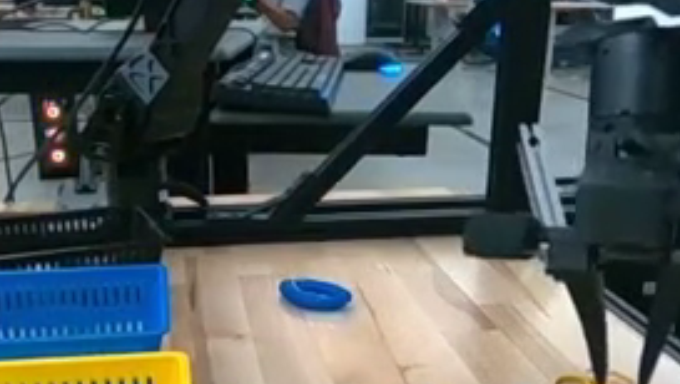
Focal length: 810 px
Can you tell how much farther the camera is from point 494,337 than from point 486,228? I need it in mm. Tell me briefly. 82 mm more distance.
Work out which of point 392,342 and point 618,218 is closer to the camera. Tell me briefly. Point 618,218 sits closer.
Tell me if point 68,258 is beyond 270 mm from the camera. True or false? True.
What's the distance from my viewpoint to point 312,103? I need it in mm. Tell me briefly. About 1102 mm.
please estimate depth for point 671,317
I need it in mm. Tell me briefly. Point 671,317 sits about 457 mm away.
If I drew a straight line from point 494,337 to point 671,317, how long would it be? I need it in mm. Tell me briefly. 141 mm
Please compute the straight-line distance between point 392,342 and point 618,218. I need it in mm. Tell me briefly. Close to 191 mm.
